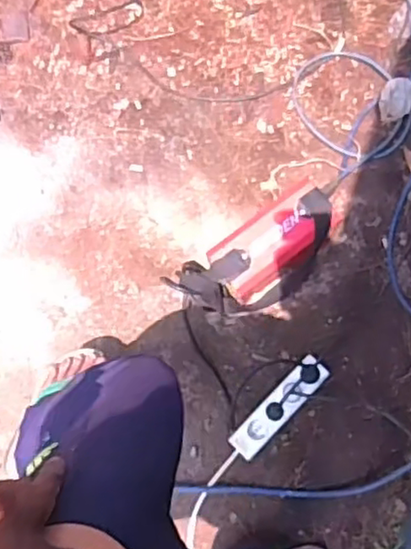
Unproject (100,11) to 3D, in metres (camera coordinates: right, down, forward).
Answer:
(-0.239, -0.607, 1.505)

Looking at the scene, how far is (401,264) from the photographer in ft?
4.537

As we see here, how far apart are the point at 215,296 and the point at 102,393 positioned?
0.534 metres

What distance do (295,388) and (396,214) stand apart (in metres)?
0.450

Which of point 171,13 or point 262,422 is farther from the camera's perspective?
point 171,13

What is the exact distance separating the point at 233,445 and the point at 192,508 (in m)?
0.141

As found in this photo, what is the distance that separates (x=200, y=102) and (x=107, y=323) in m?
0.533

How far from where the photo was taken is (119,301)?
1394 millimetres

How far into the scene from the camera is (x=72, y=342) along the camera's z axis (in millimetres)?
1369

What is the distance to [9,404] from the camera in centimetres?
136.1

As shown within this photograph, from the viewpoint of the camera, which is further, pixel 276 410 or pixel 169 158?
pixel 169 158

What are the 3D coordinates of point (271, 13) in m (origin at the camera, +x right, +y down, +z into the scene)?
(0.155, -0.617, 1.496)

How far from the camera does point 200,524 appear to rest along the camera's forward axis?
1.292 meters

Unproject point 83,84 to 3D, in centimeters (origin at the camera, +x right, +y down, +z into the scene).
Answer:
(-27.0, -42.7, 147.7)

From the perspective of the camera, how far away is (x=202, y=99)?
1.467m

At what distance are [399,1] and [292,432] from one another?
103.2 centimetres

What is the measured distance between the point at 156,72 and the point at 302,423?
0.842 m

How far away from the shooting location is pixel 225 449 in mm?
1320

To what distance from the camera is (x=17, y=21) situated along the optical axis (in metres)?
1.505

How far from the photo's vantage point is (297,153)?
4.707 feet
